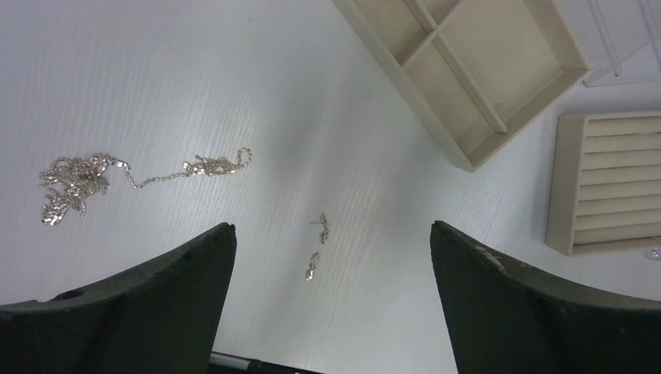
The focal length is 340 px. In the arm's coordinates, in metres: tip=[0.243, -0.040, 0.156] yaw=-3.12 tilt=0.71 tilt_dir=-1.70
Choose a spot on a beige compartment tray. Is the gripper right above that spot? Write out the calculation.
Beige compartment tray: pixel (480, 58)
Going straight down, the gripper lands at: (310, 179)
Offset right in the image ≈ 0.146 m
Offset up in the image ≈ 0.101 m
Image right, in the arm's axes = (cos(yaw), sin(yaw)) = (cos(-3.12), sin(-3.12)) = (-1.000, -0.022)
Image up, in the arm's axes = (-sin(yaw), cos(yaw)) = (0.022, -1.000)
Move = offset right · image right + offset up · image up = 0.146 · (-1.000, -0.022) + 0.101 · (0.022, -1.000) = (-0.144, -0.104) m
Goal = tip + move = (0.243, -0.040) + (-0.144, -0.104) = (0.099, -0.144) m
Distance to move = √((-0.144)² + (-0.104)²) = 0.178 m
Lined up (within 0.02 m)? 0.178 ≥ 0.02, so no
